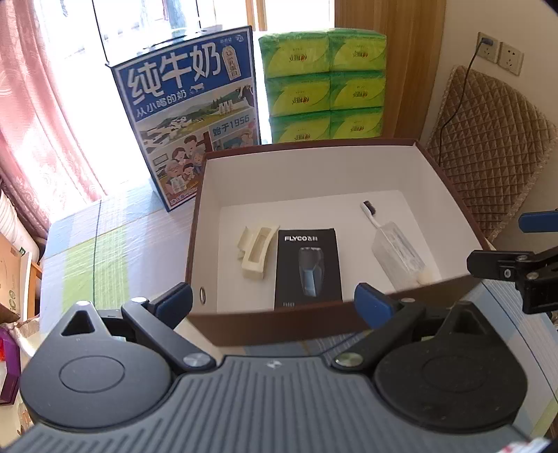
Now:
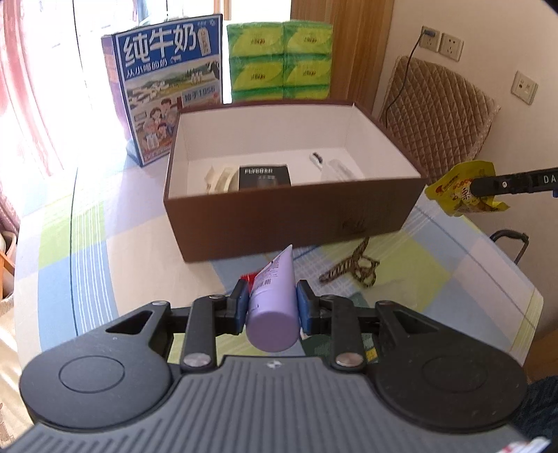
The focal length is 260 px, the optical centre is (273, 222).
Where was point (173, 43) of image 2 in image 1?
[191, 69]
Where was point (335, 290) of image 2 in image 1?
hidden
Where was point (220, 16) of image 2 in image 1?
[250, 28]
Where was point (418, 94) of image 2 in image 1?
[475, 111]
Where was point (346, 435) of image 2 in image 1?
on the gripper
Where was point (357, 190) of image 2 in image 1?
[416, 295]
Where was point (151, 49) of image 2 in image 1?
[163, 80]
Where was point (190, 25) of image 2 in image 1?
[211, 44]
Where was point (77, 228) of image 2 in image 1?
[101, 284]
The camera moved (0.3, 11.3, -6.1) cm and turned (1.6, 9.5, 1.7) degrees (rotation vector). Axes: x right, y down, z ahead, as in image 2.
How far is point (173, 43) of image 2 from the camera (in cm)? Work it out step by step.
Same point in image 1: (191, 69)
Lens distortion: too large to triangulate
Depth by eye ~ 36.2 cm
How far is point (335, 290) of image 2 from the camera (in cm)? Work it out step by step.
Same point in image 1: hidden, so can't triangulate
Depth by eye ~ 32.9 cm
